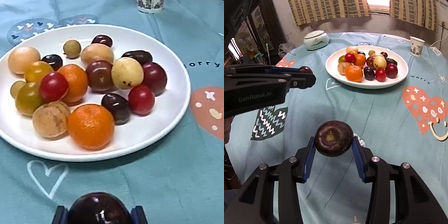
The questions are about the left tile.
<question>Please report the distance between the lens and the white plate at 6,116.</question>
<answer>~29.0cm</answer>
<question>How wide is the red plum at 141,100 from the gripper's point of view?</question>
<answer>~3.1cm</answer>
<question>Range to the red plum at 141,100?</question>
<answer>~28.0cm</answer>
